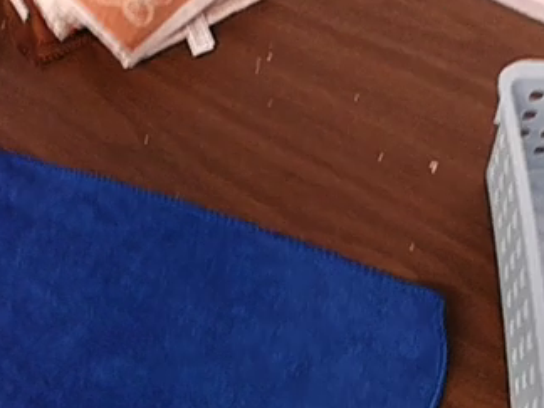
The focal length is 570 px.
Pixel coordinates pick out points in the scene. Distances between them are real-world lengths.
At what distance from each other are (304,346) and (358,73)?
7.29 inches

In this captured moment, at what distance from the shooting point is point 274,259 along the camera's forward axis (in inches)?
12.36

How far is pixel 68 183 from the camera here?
1.165 feet

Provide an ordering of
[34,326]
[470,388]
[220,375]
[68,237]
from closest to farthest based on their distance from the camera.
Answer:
[470,388]
[220,375]
[34,326]
[68,237]

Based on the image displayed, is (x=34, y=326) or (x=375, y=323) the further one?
(x=34, y=326)

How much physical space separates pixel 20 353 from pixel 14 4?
259mm

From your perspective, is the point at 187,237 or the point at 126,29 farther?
the point at 126,29

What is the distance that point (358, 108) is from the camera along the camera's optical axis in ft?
1.17

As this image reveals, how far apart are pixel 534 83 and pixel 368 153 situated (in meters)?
0.11

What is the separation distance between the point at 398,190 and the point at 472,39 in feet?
0.45

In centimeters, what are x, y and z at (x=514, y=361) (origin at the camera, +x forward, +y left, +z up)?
(25.2, -11.8, -7.6)

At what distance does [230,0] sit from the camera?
1.313 ft

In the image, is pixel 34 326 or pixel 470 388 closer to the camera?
pixel 470 388

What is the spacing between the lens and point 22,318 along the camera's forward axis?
0.32 metres

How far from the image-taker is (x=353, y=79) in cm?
36.8

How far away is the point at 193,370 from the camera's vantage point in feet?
0.95

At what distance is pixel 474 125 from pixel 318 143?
100 millimetres

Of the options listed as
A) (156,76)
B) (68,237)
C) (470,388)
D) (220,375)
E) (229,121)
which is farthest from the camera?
(156,76)

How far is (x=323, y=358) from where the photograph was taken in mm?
285

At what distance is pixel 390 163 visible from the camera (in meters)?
0.34

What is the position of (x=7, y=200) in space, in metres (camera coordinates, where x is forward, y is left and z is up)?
(0.356, 0.178, 0.004)

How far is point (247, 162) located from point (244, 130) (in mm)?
24

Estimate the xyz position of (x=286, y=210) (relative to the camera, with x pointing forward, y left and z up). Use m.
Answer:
(0.329, -0.008, -0.004)
